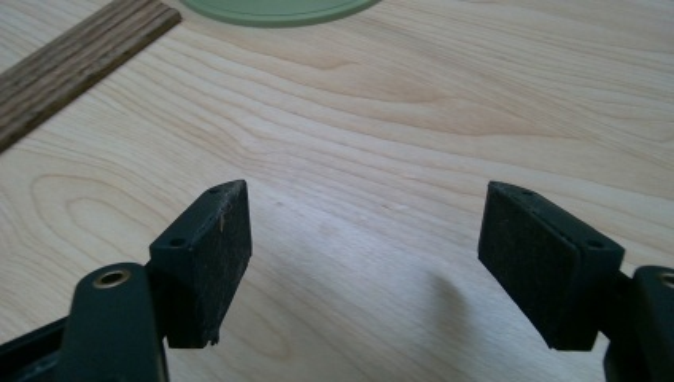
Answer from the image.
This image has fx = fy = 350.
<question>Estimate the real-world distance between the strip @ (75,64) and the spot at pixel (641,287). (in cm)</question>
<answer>About 23.3 centimetres.</answer>
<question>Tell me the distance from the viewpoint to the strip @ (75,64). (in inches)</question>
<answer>About 6.9 inches.</answer>
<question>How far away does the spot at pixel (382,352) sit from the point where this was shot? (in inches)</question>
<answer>4.1 inches from the camera.</answer>
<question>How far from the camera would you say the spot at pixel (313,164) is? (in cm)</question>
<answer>That's 14.3 centimetres.</answer>
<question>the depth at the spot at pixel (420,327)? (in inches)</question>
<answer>4.2 inches from the camera.</answer>
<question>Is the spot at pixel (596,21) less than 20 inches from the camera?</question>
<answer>yep</answer>
